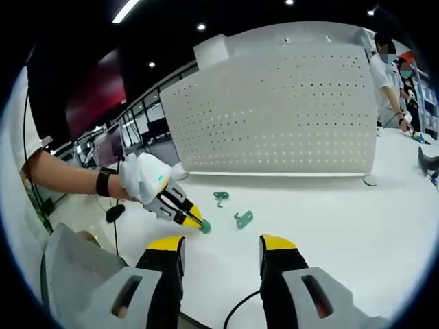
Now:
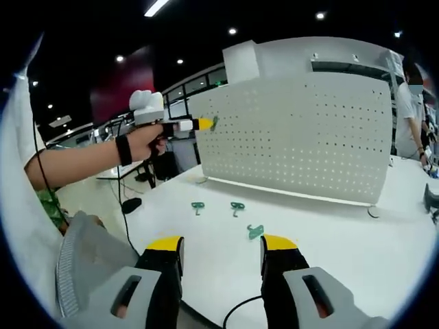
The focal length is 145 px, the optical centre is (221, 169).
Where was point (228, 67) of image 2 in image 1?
[200, 63]
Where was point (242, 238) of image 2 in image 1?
[231, 228]
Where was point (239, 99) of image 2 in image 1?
[209, 85]
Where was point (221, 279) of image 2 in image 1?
[214, 278]
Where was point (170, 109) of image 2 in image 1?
[148, 114]
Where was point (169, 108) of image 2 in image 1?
[147, 113]
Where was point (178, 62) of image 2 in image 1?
[150, 65]
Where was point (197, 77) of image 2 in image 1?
[170, 78]
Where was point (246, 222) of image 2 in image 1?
[233, 211]
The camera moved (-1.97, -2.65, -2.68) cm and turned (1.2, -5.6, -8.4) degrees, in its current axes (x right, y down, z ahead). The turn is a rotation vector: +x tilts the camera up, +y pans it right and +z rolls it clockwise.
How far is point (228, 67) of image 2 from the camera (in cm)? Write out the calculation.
Match in image 1: (200, 63)
Lens distortion: too large to triangulate
Depth by eye ≈ 244.1 cm
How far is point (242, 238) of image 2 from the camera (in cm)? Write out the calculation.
Match in image 1: (231, 228)
Lens distortion: too large to triangulate
Depth by eye ≈ 30.9 cm
